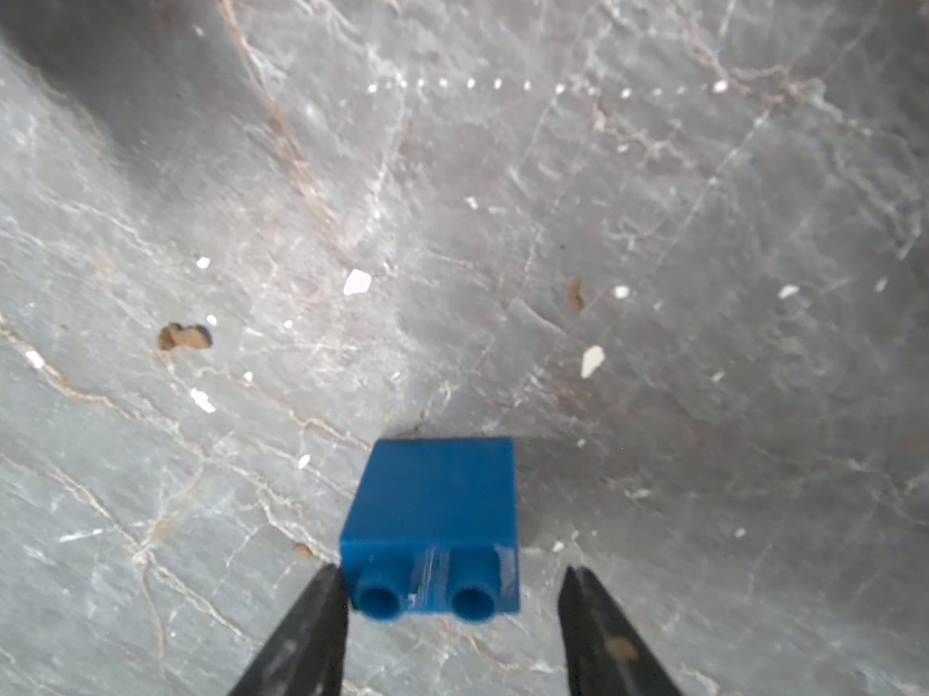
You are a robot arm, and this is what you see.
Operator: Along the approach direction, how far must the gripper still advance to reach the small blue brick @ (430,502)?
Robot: 0.7 centimetres
